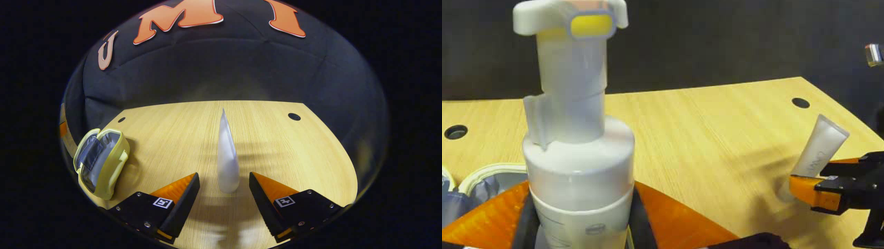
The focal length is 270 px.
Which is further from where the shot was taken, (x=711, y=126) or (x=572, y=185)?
(x=711, y=126)

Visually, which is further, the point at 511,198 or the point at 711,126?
the point at 711,126

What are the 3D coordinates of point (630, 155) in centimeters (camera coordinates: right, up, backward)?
(-1.2, -1.4, -10.5)

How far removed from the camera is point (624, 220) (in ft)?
0.42

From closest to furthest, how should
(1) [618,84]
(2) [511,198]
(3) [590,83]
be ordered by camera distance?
1. (3) [590,83]
2. (2) [511,198]
3. (1) [618,84]

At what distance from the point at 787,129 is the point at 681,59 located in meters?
0.33

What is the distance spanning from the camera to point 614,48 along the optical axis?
0.54 metres

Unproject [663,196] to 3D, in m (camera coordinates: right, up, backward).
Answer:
(0.002, -0.042, -0.135)

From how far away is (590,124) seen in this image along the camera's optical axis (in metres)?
0.10

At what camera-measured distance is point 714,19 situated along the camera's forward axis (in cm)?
55.7

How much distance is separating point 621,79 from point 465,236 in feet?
1.87

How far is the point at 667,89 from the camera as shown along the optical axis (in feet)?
2.25

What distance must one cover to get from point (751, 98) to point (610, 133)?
67.2cm

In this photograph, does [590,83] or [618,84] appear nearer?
[590,83]

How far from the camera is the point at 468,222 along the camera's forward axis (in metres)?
0.09

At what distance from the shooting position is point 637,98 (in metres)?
0.65

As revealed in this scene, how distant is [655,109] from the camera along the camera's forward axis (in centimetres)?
62.4

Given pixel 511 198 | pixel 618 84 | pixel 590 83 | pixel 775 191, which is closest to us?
pixel 590 83

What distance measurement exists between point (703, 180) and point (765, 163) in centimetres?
14.7

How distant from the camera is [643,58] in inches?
23.00

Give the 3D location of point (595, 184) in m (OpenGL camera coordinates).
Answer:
(-0.024, -0.026, -0.097)

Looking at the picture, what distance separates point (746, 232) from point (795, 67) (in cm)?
64.0

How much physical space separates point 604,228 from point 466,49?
21.57 inches
